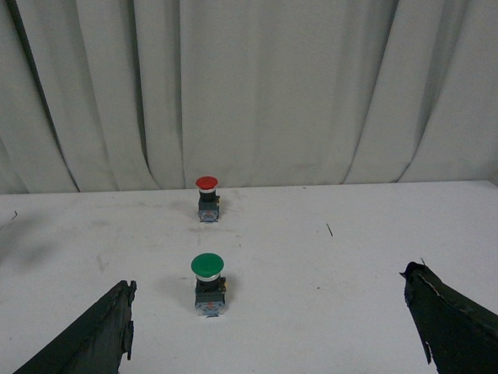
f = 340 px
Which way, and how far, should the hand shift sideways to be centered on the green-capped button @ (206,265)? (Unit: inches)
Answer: 1.4 inches to the left, roughly.
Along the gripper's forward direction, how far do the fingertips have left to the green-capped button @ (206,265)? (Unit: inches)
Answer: 8.9 inches ahead.
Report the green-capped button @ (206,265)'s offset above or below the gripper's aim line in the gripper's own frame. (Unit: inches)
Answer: Shift 7.2 inches down.
